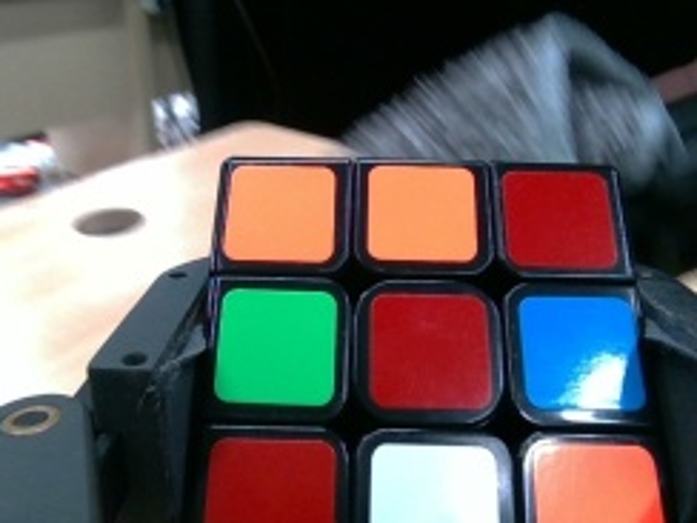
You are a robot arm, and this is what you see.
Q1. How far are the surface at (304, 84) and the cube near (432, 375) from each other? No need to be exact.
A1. About 144cm.

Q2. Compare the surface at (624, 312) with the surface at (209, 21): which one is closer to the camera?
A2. Going with the surface at (624, 312).

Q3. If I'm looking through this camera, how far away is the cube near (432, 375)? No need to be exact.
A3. I'd estimate 9cm.

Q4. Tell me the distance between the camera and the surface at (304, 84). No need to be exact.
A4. It's roughly 145cm from the lens.

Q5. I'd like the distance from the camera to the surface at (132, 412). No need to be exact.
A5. 7cm or so.

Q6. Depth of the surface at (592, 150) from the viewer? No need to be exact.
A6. I'd estimate 15cm.

